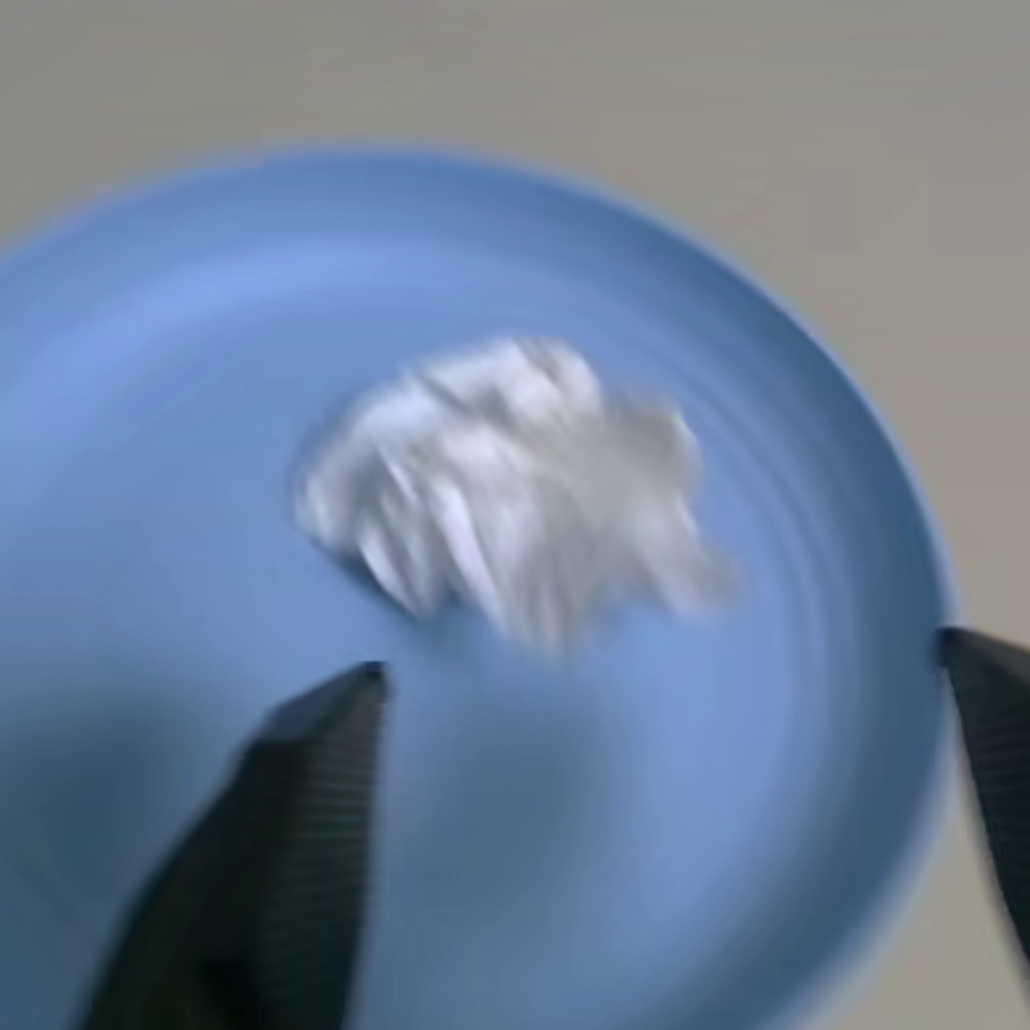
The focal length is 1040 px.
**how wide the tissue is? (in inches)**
approximately 3.2 inches

